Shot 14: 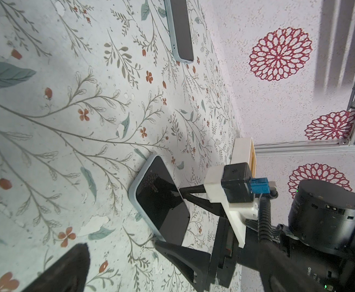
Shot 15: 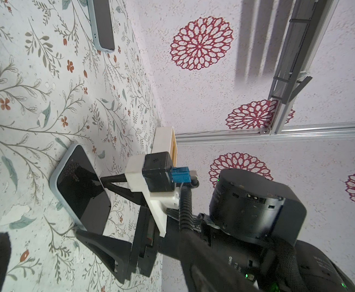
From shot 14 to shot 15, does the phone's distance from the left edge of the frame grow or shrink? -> shrink
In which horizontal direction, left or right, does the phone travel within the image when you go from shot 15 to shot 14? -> right
